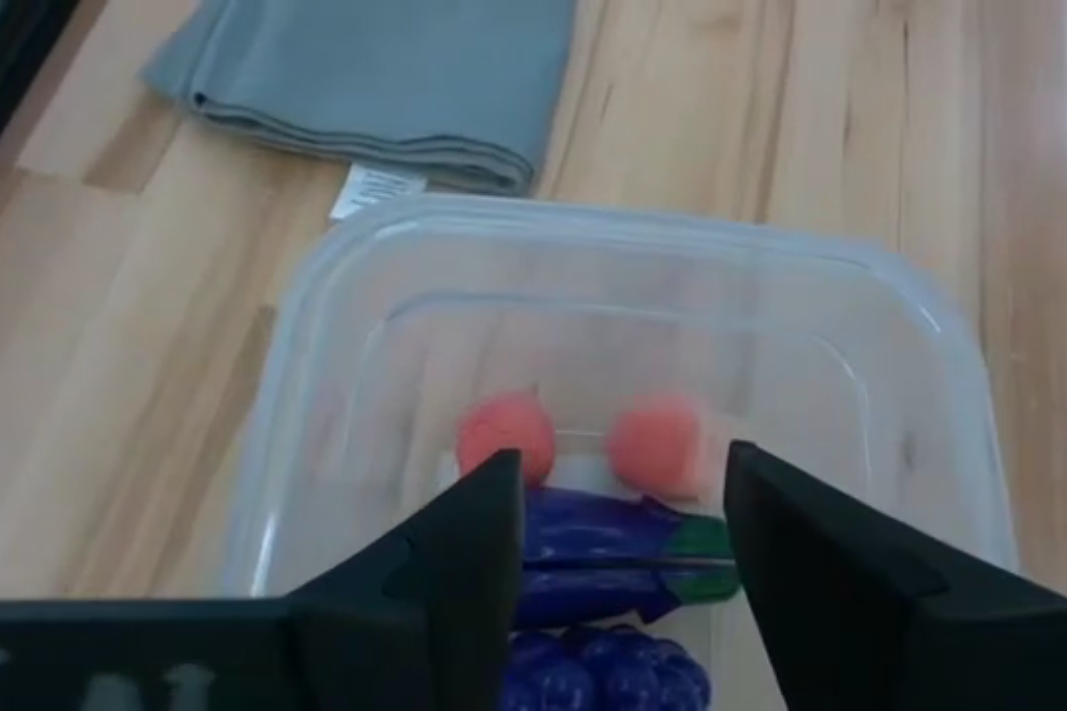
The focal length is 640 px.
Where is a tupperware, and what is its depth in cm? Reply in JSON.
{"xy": [508, 273], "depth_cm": 12.4}
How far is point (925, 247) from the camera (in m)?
0.221
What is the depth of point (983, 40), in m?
0.253
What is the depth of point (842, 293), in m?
0.121
